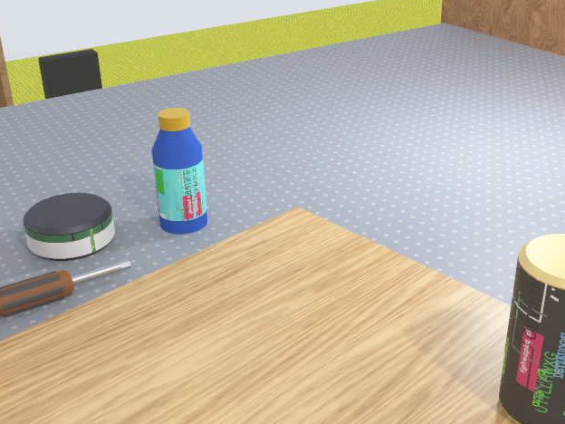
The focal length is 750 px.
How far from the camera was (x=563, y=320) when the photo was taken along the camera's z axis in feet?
1.49

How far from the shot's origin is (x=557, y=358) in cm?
46.7

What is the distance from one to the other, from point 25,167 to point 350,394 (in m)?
0.56

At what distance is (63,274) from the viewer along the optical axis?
0.65 metres

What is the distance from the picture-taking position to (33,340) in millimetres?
606

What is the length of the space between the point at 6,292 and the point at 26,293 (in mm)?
16

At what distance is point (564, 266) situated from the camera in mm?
459

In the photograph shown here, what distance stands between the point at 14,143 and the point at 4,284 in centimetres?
35.4

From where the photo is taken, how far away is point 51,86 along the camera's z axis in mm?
2617

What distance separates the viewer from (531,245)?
481mm

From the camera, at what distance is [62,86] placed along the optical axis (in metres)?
2.64

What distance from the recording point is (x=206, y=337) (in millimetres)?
604

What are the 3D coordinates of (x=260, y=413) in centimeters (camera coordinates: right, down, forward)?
(-1.6, 14.1, 52.5)

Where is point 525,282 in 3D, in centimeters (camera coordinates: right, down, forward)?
(15.1, 4.3, 46.6)

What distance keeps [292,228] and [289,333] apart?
0.574ft

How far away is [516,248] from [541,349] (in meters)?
0.26

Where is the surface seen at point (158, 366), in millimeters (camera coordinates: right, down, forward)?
(-95, 118, 573)
